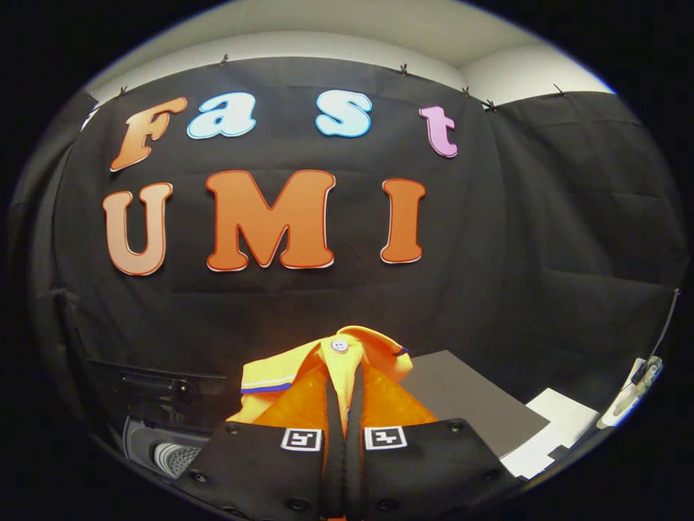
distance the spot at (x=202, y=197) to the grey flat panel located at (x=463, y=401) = 85 cm
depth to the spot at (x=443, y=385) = 35 cm
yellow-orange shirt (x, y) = (x=340, y=365)
